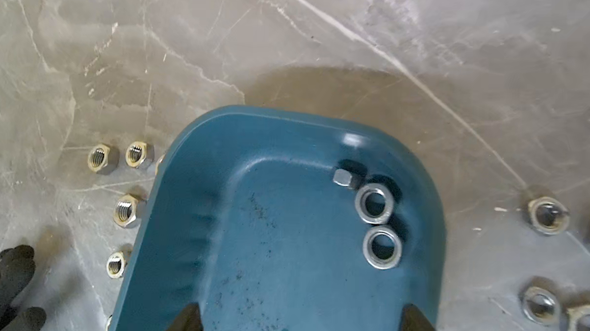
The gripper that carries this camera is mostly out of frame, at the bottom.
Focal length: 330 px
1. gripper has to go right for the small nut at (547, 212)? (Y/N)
Y.
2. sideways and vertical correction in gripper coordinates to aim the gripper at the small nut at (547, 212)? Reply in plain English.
In the gripper's frame, pointing the fingers straight at the small nut at (547, 212) calls for a shift of 14.1 cm to the right and 3.3 cm down.
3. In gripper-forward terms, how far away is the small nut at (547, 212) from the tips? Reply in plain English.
Along the tool axis, the small nut at (547, 212) sits beyond the tool tip by 8.7 cm.
